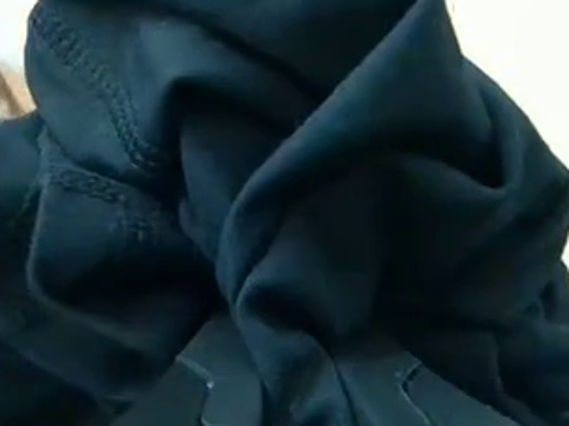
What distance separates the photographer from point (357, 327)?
8.8 centimetres

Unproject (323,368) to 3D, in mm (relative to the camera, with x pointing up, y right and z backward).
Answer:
(-19, 5, -76)

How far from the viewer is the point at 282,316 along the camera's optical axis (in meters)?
0.090

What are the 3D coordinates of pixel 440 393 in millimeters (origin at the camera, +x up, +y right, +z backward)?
(-20, 17, -69)

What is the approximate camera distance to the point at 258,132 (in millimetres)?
104

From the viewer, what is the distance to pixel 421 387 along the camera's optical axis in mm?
69

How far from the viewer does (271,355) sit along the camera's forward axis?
78 millimetres

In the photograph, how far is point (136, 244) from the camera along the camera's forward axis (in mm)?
105

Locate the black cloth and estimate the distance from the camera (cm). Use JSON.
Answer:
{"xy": [299, 378], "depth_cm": 8.0}

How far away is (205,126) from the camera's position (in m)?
0.102

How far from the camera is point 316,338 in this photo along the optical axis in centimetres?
8.3
